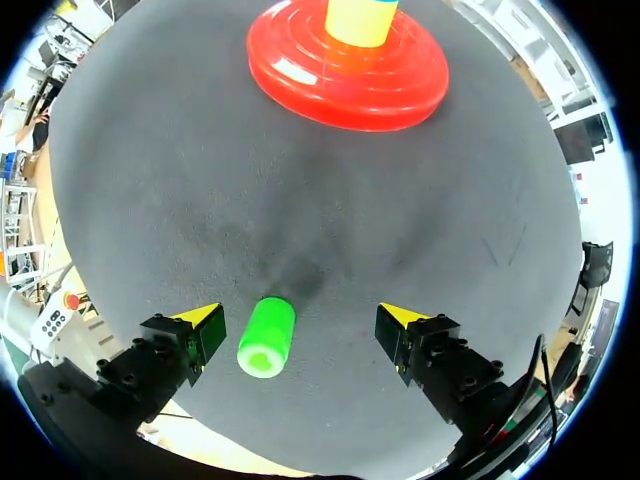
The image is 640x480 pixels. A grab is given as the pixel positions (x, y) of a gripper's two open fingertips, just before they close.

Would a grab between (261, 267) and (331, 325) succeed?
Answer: No

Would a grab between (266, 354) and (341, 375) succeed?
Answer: No

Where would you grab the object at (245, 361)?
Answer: [[231, 312], [309, 343]]

